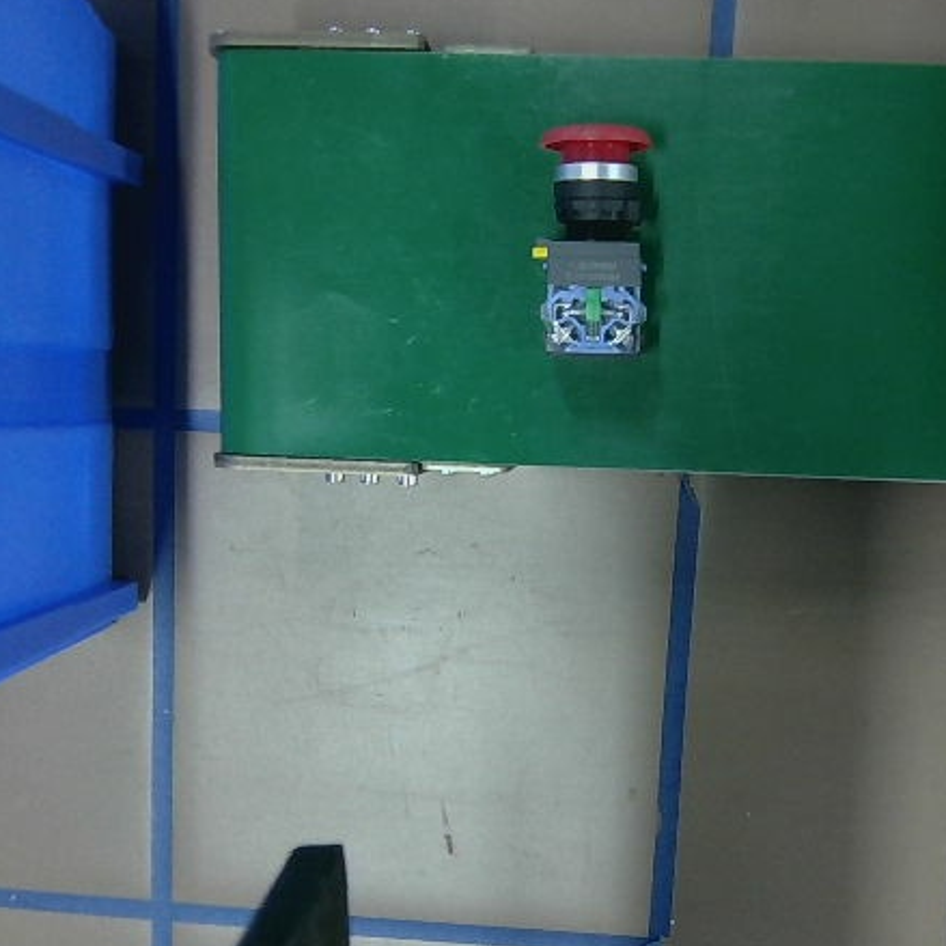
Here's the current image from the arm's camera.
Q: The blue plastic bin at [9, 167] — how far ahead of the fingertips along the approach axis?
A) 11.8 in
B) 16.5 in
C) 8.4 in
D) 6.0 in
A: C)
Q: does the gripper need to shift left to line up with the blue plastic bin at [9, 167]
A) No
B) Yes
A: B)
